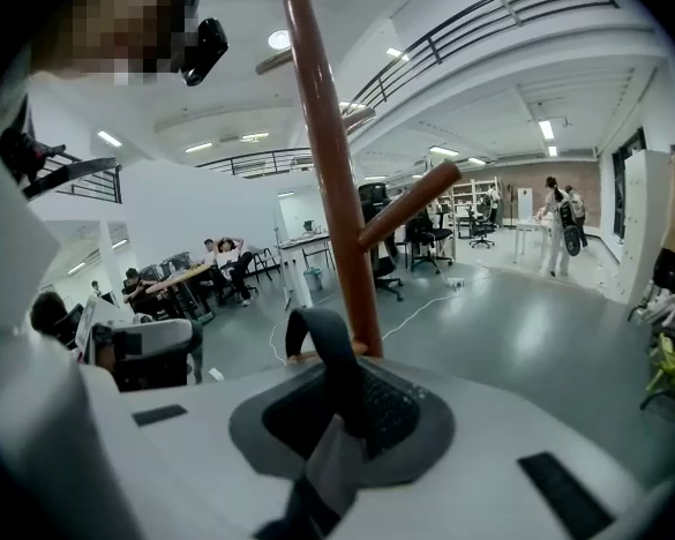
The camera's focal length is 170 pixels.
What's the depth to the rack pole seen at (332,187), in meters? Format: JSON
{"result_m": 0.13}
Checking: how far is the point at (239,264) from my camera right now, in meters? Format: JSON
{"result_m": 2.49}
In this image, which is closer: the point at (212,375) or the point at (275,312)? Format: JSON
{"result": "point at (212,375)"}
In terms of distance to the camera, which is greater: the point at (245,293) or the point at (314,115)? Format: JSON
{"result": "point at (245,293)"}
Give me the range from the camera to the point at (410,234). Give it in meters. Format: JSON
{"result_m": 2.44}
